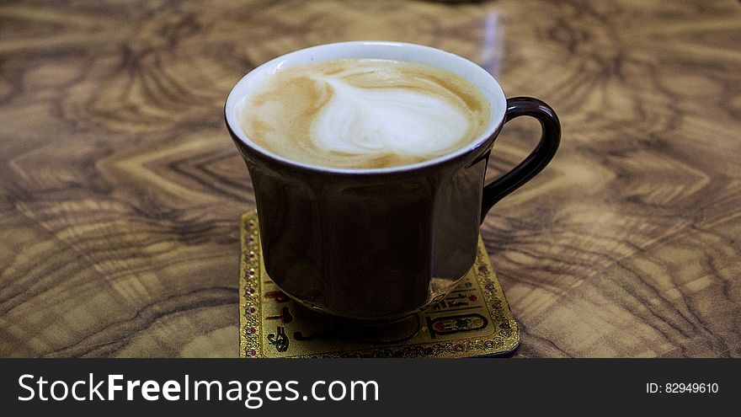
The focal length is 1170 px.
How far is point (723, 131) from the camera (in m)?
0.497
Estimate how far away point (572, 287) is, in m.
0.412
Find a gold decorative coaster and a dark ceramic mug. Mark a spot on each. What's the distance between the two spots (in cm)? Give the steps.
Gold decorative coaster: at (416, 339), depth ~ 39.0 cm
Dark ceramic mug: at (385, 205), depth ~ 35.0 cm
Difference across the image ~ 4.6 cm
Depth difference = 39.0 - 35.0 = 4.0 cm
Total distance = sqrt(difference across the image**2 + depth difference**2) = sqrt(4.6**2 + 4.0**2) = 6.1 cm
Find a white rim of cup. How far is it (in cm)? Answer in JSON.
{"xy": [370, 53], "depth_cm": 41.9}
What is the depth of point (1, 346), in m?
0.390
